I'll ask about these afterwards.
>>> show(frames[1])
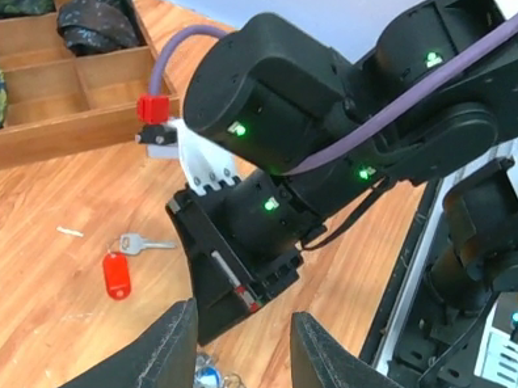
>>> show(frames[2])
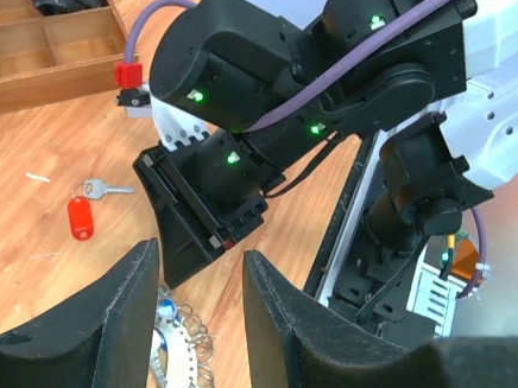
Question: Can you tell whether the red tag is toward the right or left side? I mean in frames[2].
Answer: Left.

